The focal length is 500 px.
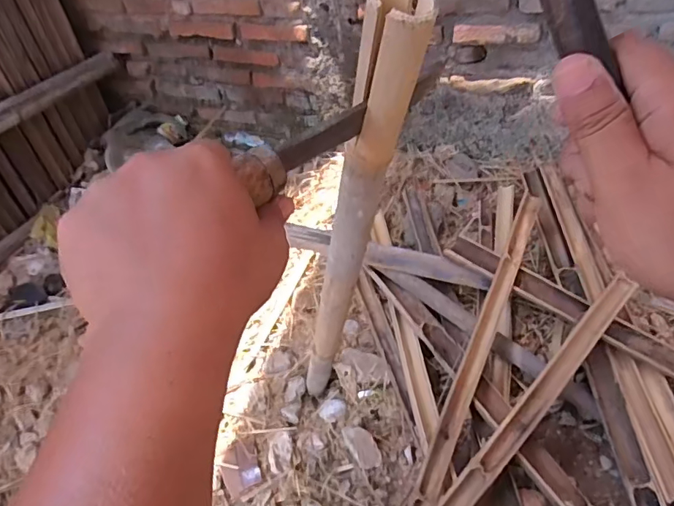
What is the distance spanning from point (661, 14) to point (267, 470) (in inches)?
52.79

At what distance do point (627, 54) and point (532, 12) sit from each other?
1.18 m

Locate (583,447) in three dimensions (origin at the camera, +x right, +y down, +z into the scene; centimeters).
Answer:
(45.0, 35.4, 87.7)

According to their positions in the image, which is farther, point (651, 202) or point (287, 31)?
point (287, 31)

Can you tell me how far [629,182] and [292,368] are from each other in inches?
34.64

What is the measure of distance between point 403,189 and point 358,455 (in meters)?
0.74

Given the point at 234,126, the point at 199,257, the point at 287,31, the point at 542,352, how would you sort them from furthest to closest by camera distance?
1. the point at 234,126
2. the point at 287,31
3. the point at 542,352
4. the point at 199,257

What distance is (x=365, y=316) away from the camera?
3.485ft

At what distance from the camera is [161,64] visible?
5.656ft

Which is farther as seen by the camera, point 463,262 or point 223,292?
point 463,262

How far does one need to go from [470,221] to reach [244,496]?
83.7 centimetres

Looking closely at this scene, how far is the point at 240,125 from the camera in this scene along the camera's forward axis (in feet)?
5.61

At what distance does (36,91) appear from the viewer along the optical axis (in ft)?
4.83

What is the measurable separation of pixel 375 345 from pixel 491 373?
233 mm

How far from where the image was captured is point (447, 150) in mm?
1472

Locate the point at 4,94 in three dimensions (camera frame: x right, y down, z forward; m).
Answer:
(-0.913, -0.436, 1.438)

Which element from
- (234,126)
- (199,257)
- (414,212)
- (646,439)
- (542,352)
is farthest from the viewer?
(234,126)

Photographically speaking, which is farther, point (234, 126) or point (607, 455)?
point (234, 126)

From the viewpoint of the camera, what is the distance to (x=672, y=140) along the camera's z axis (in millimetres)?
184

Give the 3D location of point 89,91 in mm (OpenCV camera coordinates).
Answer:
(-789, -515, 1652)

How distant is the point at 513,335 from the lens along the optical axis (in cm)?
100.9

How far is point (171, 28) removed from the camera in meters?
1.63

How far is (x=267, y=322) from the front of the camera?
3.608 ft
